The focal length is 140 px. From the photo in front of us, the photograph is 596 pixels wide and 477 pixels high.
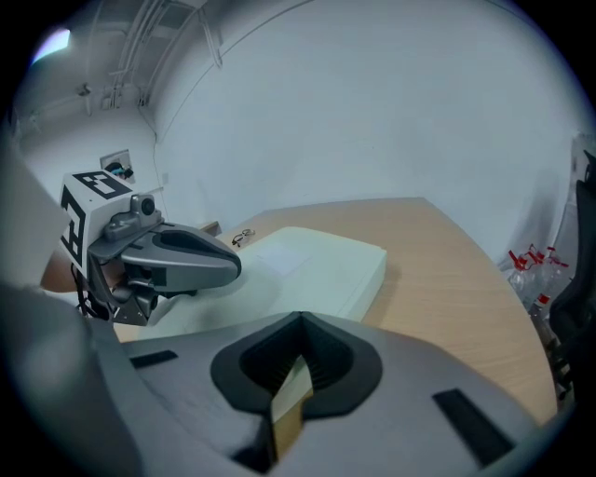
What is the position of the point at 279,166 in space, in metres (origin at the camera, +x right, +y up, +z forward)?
(-0.137, 0.492, 0.856)

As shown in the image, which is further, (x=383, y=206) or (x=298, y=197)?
(x=298, y=197)

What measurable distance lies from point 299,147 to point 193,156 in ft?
4.123

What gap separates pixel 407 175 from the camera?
57.5 cm

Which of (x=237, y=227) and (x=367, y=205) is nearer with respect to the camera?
(x=367, y=205)

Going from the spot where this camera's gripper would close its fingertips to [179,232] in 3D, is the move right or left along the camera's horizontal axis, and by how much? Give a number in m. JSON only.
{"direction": "left", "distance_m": 0.132}

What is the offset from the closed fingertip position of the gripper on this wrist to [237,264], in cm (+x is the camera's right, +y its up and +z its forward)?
(-5.6, 3.0, 2.5)

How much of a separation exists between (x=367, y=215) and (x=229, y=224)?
1330 millimetres

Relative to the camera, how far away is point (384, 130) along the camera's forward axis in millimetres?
523

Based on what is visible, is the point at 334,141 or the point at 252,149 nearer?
the point at 334,141

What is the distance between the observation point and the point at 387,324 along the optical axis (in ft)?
0.508

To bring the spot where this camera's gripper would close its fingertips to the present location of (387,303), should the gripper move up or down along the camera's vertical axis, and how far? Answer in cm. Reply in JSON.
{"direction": "down", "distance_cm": 4.1}

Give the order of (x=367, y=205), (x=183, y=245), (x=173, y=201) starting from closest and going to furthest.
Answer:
1. (x=183, y=245)
2. (x=367, y=205)
3. (x=173, y=201)

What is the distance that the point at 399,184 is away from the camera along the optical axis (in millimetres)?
613

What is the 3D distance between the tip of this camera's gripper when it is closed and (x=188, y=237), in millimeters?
137

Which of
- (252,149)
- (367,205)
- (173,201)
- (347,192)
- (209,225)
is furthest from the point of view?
(173,201)

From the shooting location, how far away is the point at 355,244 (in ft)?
0.746

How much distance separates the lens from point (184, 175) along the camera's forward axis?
1355 millimetres

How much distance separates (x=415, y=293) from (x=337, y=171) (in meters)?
0.723

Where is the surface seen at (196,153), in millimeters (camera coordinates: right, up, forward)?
(-1077, 905, 1112)

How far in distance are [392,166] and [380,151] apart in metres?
0.097

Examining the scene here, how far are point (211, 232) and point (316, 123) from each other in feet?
4.885

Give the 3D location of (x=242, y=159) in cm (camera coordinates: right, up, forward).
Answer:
(-44.4, 62.3, 94.5)

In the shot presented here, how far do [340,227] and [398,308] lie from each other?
1.082ft

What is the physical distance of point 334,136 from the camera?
0.637m

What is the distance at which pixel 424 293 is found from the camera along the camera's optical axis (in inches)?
6.78

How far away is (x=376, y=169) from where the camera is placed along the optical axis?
631 millimetres
